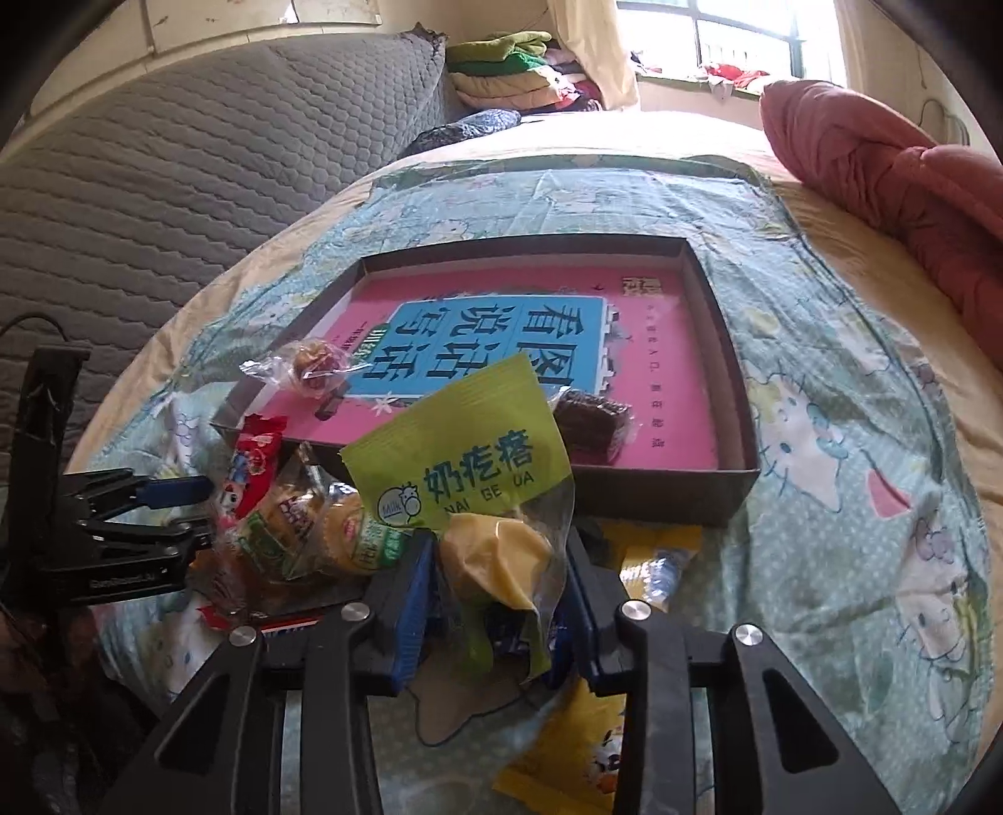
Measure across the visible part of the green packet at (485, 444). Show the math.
Physical span ≈ 6.9 cm
Edge pixels: (363, 502), (552, 414)
Apparent span = √((552 - 363)² + (502 - 414)²) = 208 px
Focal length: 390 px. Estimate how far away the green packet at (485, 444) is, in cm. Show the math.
Depth = focal length × physical span / apparent span = 390 × 6.9 / 208 = 12.9 cm
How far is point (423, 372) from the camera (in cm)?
23.3
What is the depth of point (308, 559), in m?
0.13
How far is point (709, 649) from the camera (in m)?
0.07
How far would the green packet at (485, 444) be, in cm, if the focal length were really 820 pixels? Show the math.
Depth = focal length × physical span / apparent span = 820 × 6.9 / 208 = 27.2 cm
